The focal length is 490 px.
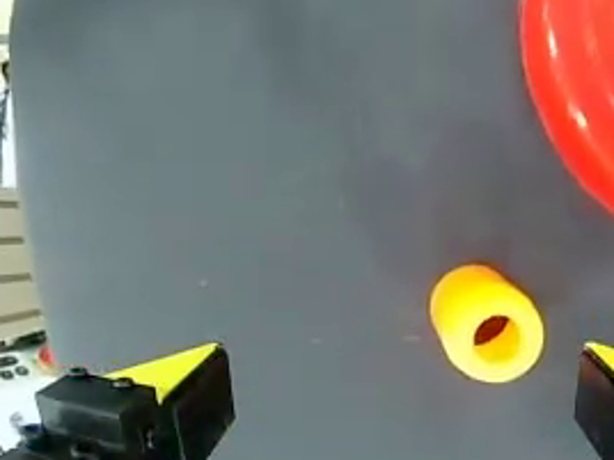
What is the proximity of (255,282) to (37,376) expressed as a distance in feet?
0.912

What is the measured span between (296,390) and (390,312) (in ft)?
0.164

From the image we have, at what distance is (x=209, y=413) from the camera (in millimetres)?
102

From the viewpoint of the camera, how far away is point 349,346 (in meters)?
0.182

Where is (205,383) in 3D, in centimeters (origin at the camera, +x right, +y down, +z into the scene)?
(-2.3, 3.3, 10.1)

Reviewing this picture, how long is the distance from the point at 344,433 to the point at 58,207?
0.166 metres

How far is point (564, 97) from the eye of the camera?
0.145 meters

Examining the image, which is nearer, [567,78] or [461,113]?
[567,78]

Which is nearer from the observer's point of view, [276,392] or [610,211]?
[610,211]

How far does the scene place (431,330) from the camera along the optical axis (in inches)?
6.87

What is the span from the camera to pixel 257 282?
19.1cm

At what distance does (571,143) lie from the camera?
151 millimetres

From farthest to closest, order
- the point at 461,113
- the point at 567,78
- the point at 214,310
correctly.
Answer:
the point at 214,310 > the point at 461,113 > the point at 567,78

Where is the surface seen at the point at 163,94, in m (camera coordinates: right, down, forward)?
(-0.065, -0.057, 0.202)

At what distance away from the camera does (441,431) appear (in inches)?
6.84

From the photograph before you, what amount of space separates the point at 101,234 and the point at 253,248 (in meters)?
0.076

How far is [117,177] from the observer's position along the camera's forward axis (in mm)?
207
